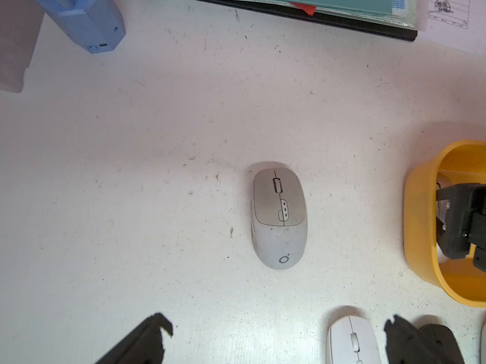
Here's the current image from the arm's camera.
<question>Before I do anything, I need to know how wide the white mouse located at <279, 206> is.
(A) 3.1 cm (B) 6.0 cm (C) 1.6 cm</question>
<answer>(B) 6.0 cm</answer>
